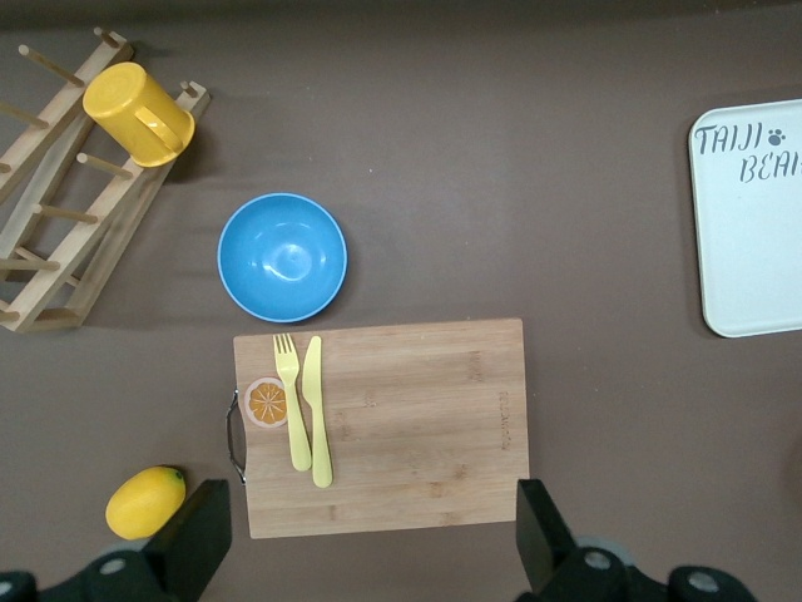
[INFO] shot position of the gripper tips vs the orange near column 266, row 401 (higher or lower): lower
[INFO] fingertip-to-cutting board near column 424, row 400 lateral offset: right: 0.032 m
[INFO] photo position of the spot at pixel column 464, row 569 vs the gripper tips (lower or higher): lower
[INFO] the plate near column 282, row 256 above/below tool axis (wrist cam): up: 0.085 m
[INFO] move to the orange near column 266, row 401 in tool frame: left: 0.148 m; down: 0.080 m; forward: 0.383 m
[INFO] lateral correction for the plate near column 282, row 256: left: 0.129 m
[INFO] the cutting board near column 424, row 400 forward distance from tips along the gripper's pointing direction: 0.388 m
